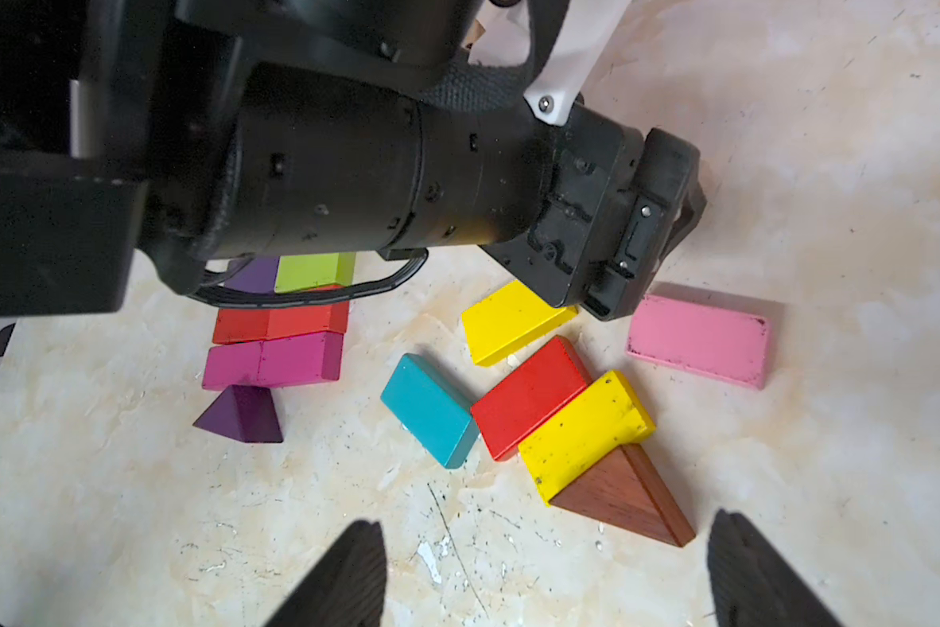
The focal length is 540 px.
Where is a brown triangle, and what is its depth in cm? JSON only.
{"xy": [618, 492], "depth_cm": 22.5}
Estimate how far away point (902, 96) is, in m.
0.251
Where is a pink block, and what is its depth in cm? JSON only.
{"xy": [692, 336], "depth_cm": 24.6}
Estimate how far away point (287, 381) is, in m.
0.352
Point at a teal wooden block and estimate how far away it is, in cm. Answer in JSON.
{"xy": [427, 403], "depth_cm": 29.7}
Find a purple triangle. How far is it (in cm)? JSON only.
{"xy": [241, 413], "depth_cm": 34.5}
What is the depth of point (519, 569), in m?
0.264
